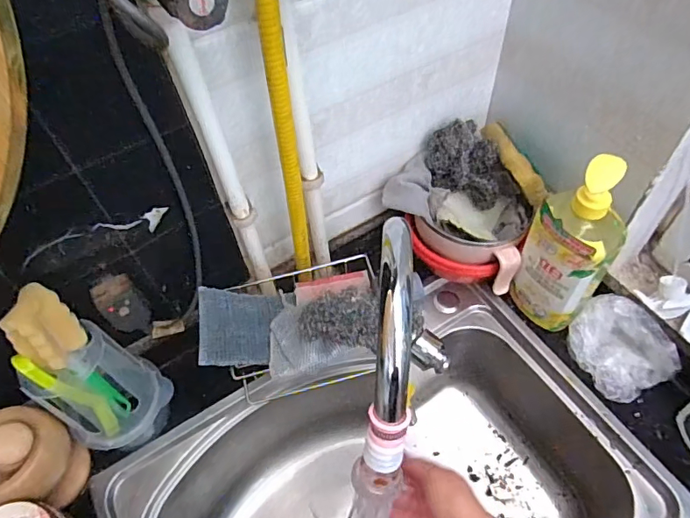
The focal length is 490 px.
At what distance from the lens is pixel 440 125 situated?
67.9cm

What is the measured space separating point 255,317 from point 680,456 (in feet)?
1.762

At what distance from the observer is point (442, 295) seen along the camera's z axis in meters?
0.734

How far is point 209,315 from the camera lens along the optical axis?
1.693 feet

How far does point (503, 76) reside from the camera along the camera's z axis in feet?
2.194

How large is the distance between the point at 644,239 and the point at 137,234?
0.684m

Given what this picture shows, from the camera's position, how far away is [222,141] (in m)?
0.473

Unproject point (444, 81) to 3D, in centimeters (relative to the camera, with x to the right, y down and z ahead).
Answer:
(12.6, -22.5, 62.8)

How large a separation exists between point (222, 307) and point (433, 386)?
433 mm

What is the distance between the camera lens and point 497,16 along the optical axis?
60.4 cm

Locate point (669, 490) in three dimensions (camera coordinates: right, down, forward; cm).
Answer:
(36.5, 26.0, 55.6)

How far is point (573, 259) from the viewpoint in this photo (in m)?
0.560

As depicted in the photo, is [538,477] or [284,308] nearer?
[284,308]

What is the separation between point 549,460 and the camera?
73.7 centimetres

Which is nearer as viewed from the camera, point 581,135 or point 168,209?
point 168,209

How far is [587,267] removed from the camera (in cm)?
55.0

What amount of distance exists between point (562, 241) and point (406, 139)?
246mm

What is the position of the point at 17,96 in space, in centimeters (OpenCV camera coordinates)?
(-19.8, -9.8, 29.8)

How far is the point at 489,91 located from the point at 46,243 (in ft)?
1.914

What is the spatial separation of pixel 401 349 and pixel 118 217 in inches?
13.10

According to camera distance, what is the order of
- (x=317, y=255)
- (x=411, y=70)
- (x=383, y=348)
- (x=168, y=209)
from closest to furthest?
(x=383, y=348) < (x=168, y=209) < (x=411, y=70) < (x=317, y=255)

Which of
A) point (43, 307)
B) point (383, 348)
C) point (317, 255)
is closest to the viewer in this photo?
point (383, 348)
